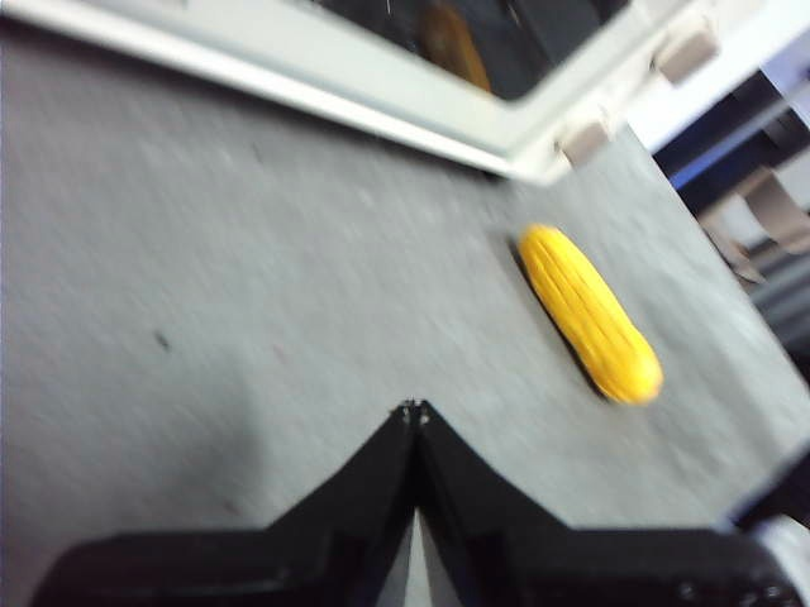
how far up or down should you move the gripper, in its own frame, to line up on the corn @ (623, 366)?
9.0 cm down
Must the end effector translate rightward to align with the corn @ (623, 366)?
yes
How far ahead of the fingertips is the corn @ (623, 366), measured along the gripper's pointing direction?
21.6 cm
